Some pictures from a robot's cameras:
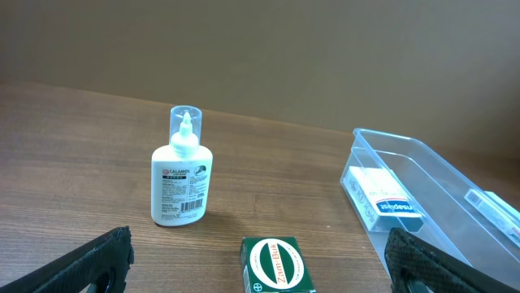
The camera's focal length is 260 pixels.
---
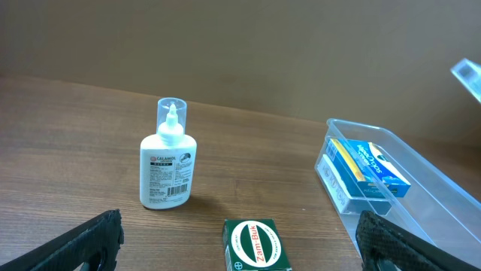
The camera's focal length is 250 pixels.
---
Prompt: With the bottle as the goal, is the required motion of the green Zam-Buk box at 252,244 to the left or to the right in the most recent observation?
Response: left

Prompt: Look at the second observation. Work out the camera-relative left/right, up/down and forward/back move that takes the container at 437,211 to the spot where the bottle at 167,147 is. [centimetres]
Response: left by 35.8 cm, up by 9.6 cm and back by 8.2 cm

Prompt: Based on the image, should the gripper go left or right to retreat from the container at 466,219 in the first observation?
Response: left

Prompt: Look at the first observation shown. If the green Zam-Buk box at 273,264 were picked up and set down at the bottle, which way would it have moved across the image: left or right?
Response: left

